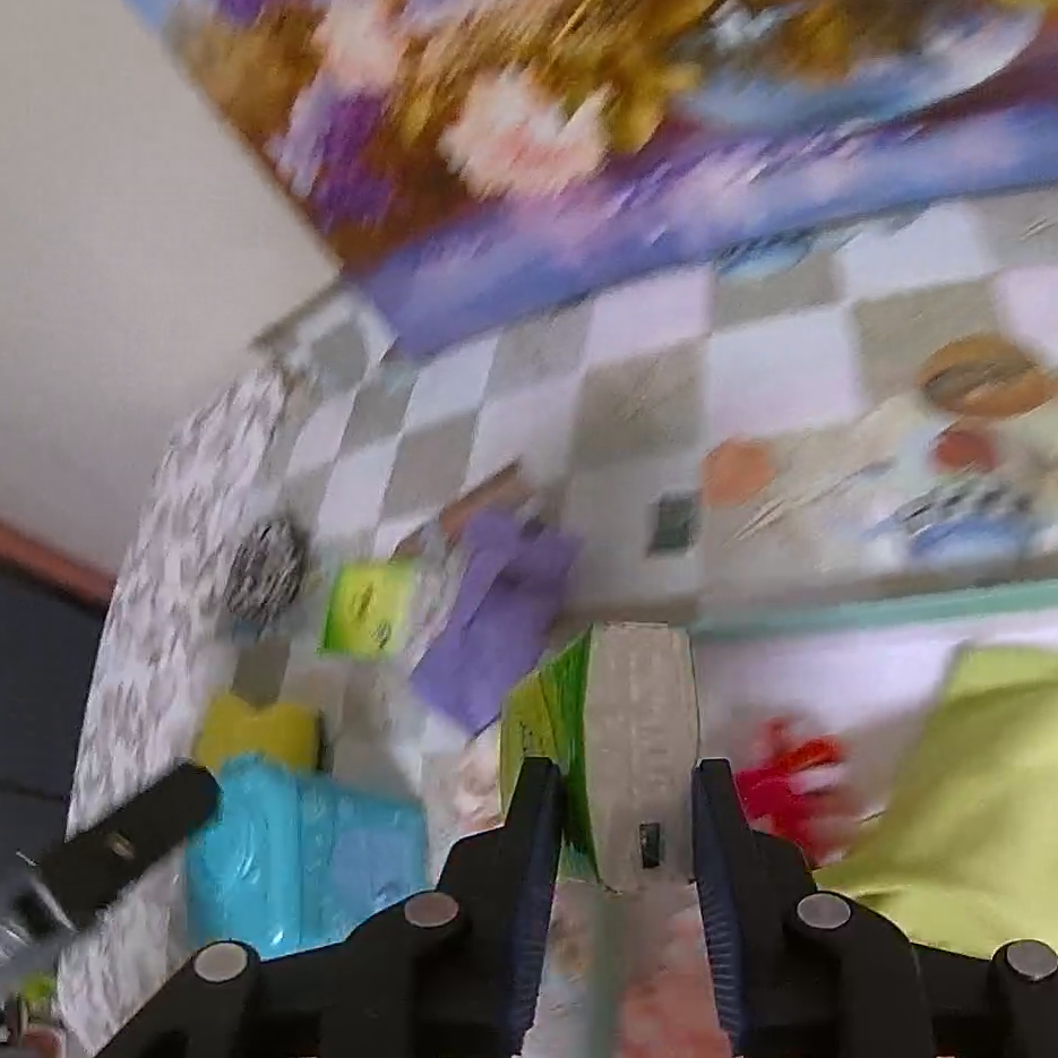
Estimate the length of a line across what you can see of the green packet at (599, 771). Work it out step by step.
Actual span ≈ 4.4 cm
Edge pixels: (599, 625), (599, 880)
Apparent span = 880 − 625 = 255 px
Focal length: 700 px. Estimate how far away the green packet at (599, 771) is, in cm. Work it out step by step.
Distance from the camera = focal length × actual span ÷ apparent span = 700 × 4.4 ÷ 255 = 12.1 cm
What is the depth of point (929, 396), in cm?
23.6
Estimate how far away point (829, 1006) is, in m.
0.06
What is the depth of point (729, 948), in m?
0.08
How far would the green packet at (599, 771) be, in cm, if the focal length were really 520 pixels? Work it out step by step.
Distance from the camera = focal length × actual span ÷ apparent span = 520 × 4.4 ÷ 255 = 9.0 cm
